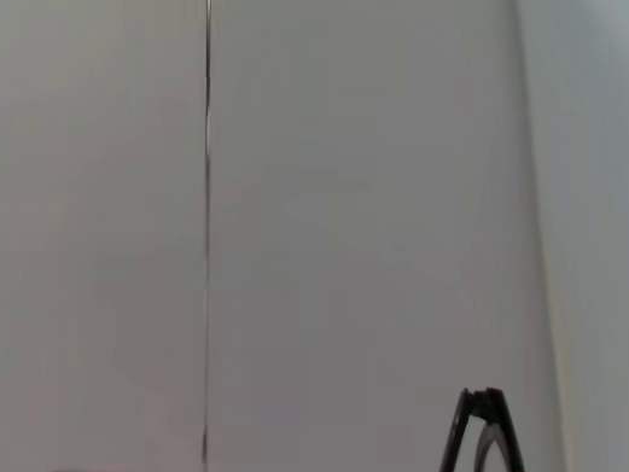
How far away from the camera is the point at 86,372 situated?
54.6 centimetres

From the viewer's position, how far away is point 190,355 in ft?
1.844

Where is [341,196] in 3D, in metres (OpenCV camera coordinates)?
(0.022, -0.033, 0.606)

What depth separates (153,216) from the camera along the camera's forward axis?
22.56 inches

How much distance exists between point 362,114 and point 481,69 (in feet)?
0.379

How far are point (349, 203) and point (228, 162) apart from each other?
0.105 meters

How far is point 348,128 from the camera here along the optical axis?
61.4cm

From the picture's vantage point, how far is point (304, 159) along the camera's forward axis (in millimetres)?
603

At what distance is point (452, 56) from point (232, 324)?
298mm

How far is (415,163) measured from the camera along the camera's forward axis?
622 mm

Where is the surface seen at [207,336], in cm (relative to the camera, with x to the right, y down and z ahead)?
(-8.4, 7.8, 56.7)

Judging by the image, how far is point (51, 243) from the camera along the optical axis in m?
0.556

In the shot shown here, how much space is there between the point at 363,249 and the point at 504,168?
14.5 cm

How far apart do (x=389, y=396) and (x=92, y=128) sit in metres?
0.318

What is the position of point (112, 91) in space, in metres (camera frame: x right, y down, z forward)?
(-0.159, -0.114, 0.581)

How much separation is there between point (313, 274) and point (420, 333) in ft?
0.336

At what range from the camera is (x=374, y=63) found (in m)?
0.625

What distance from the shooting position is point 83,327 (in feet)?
1.808
